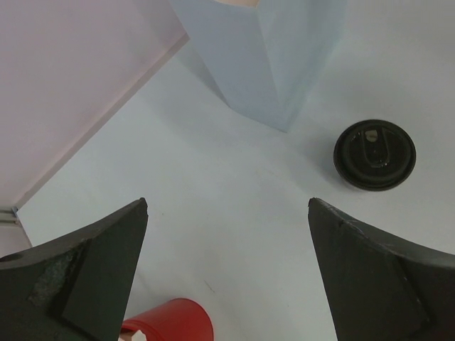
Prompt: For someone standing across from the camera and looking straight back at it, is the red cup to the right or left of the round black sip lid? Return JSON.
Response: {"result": "right"}

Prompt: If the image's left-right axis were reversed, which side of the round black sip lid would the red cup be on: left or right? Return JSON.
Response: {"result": "right"}

